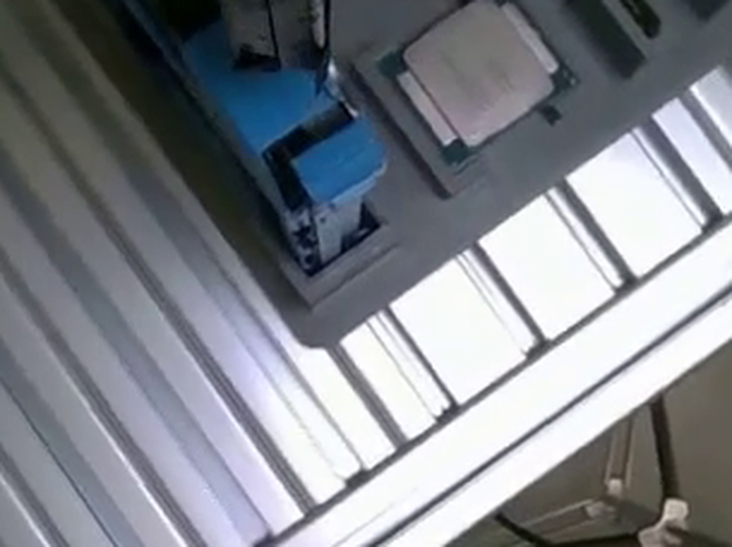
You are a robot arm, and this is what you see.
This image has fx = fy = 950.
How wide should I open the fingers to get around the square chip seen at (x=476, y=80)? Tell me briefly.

The breadth of the square chip seen at (x=476, y=80) is about 47 mm.

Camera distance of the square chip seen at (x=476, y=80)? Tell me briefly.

The z-distance from the camera to the square chip seen at (x=476, y=80) is 320 mm.

